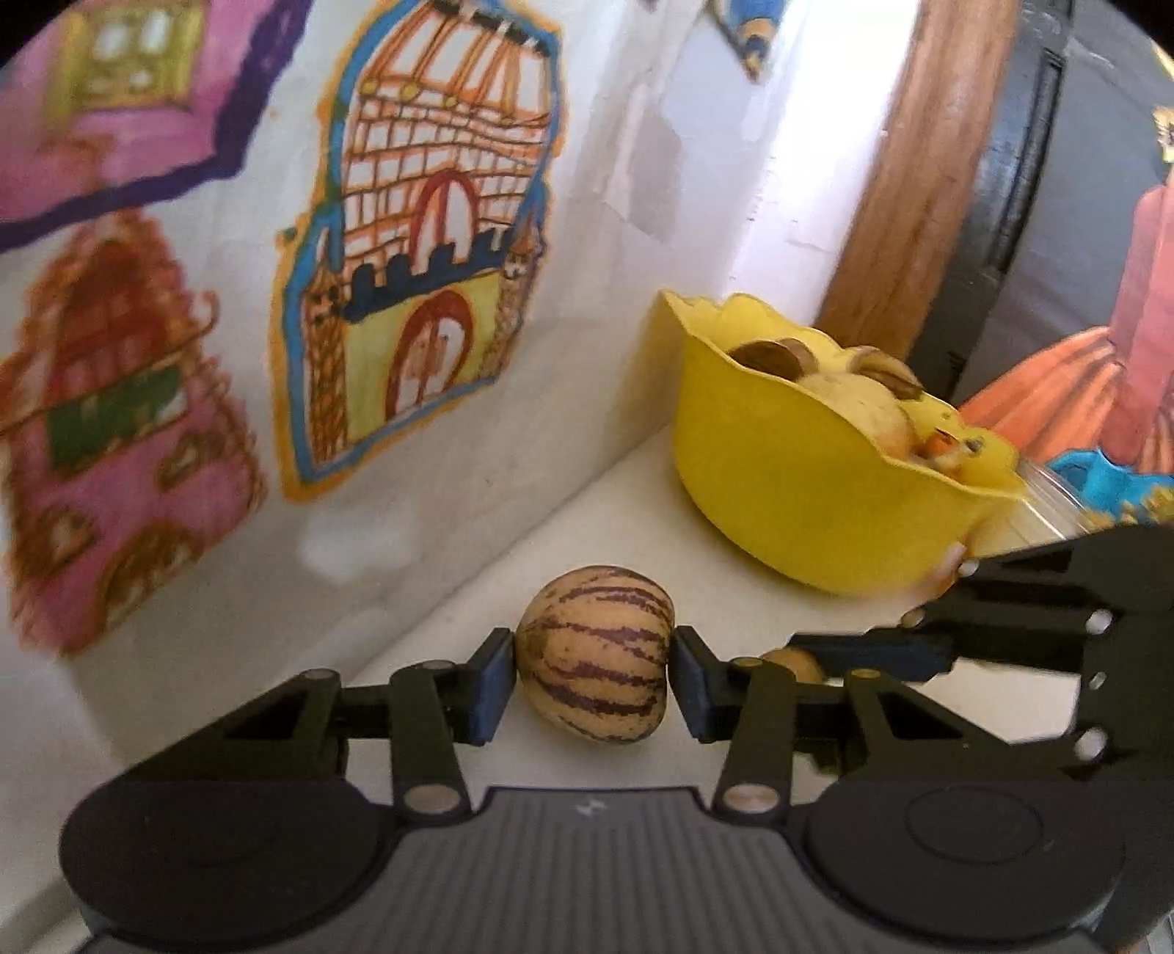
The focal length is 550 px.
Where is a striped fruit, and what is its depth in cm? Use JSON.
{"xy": [593, 637], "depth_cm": 13.7}
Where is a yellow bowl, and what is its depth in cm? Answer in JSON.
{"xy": [800, 488], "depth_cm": 20.9}
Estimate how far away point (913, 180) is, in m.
0.270
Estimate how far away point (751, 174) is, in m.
0.287
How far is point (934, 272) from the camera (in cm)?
29.7
